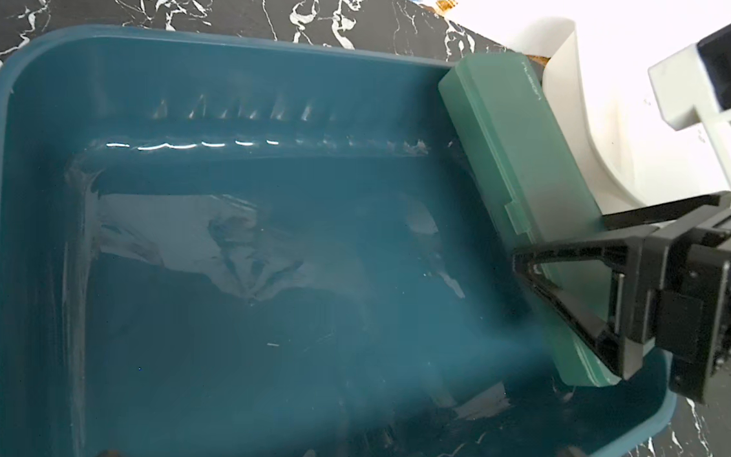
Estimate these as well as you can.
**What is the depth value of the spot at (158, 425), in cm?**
20.7 cm.

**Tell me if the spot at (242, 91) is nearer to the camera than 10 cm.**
No.

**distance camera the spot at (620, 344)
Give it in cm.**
20.3 cm.

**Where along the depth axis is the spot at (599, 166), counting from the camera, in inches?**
13.9 in.

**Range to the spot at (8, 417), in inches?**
5.2 in.

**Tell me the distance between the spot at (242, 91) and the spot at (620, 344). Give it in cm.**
23.5 cm.

